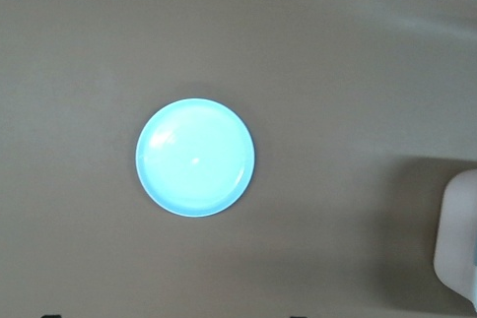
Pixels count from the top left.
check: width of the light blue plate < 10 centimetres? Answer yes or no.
No
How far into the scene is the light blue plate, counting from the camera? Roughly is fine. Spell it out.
Sixty-one centimetres
